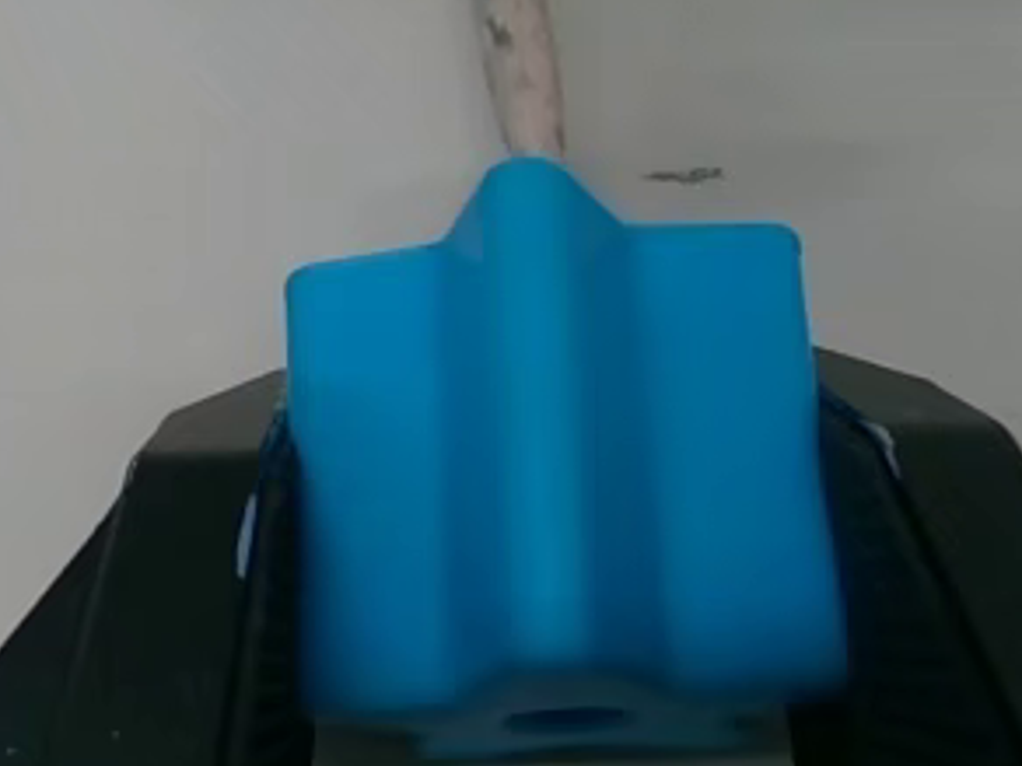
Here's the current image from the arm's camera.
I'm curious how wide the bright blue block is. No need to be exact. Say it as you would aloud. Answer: three centimetres
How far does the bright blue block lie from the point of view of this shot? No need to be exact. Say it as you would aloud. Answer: seven centimetres
